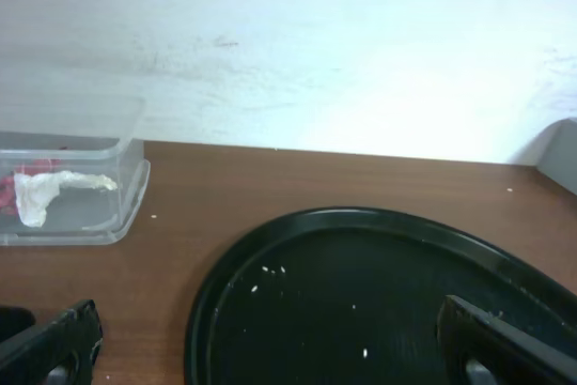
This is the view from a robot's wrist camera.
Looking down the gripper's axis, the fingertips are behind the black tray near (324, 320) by 15.3 cm.
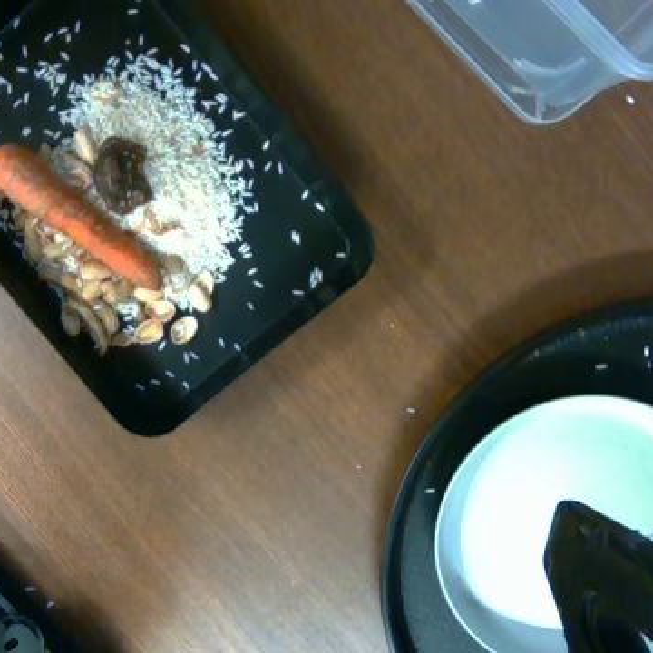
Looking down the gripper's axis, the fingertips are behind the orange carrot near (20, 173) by 27.2 cm.
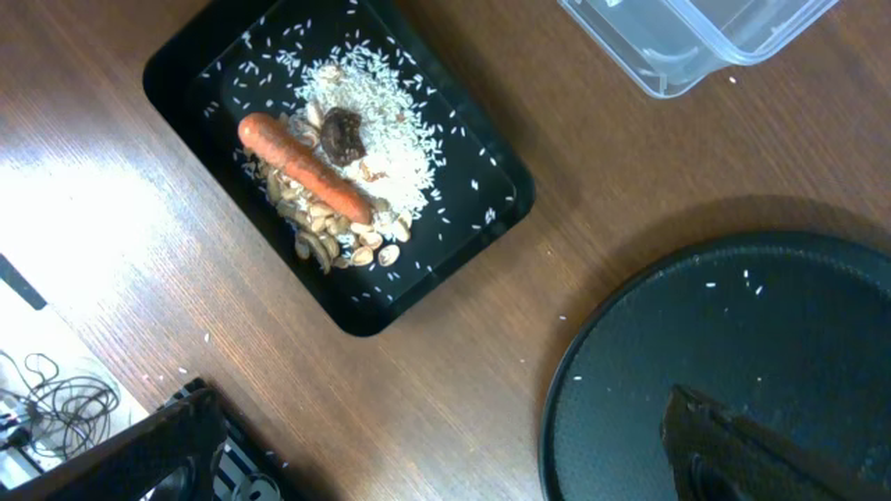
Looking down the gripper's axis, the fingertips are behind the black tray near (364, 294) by 25.8 cm.
